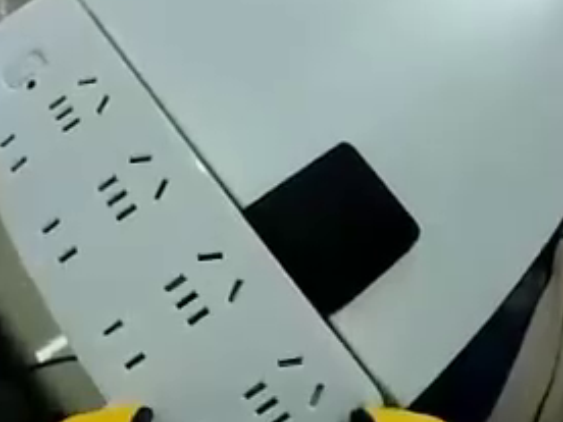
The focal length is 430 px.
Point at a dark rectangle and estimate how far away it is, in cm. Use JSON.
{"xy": [329, 223], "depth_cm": 15.8}
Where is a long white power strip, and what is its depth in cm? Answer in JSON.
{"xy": [184, 319], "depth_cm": 13.1}
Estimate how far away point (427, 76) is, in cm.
19.1
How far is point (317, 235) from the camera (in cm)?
15.6
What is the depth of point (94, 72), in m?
0.157
